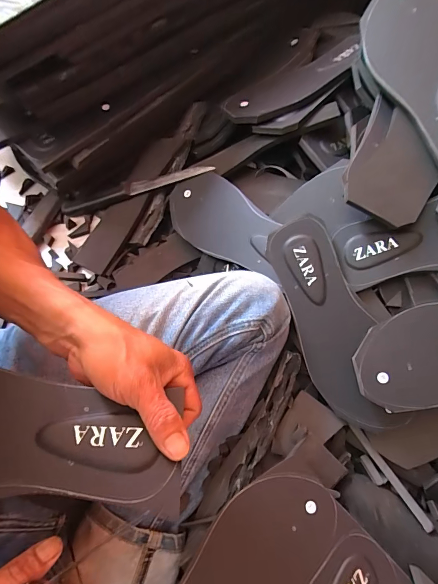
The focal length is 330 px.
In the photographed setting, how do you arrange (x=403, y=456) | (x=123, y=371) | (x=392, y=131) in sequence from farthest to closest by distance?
(x=392, y=131)
(x=403, y=456)
(x=123, y=371)

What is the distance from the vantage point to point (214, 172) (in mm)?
506

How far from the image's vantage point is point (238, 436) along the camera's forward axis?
389mm

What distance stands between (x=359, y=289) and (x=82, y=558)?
0.41 m

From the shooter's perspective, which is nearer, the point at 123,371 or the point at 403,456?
the point at 123,371

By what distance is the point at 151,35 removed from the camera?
1.653 feet

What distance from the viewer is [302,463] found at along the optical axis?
1.090 ft

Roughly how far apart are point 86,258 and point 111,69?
0.864 ft

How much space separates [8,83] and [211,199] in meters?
0.27

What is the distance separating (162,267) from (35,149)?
23.5 centimetres

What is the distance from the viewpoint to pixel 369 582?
287mm

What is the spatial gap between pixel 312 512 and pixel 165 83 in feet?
2.01

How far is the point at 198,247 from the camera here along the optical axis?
491 mm

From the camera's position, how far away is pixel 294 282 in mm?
386

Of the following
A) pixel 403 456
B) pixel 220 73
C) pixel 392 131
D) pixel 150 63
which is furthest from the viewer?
pixel 220 73

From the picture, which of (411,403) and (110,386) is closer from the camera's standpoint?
(110,386)

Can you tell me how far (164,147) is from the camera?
58.9 cm

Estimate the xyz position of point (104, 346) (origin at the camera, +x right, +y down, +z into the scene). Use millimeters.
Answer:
(-77, 39, 232)

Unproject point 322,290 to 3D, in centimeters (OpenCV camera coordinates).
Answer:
(11.9, 0.1, 37.6)

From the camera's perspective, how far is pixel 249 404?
38.9 cm

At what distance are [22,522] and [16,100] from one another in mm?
489

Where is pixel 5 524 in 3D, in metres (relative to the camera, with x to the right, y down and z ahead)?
(-0.187, 0.206, 0.289)

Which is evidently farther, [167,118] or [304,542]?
[167,118]
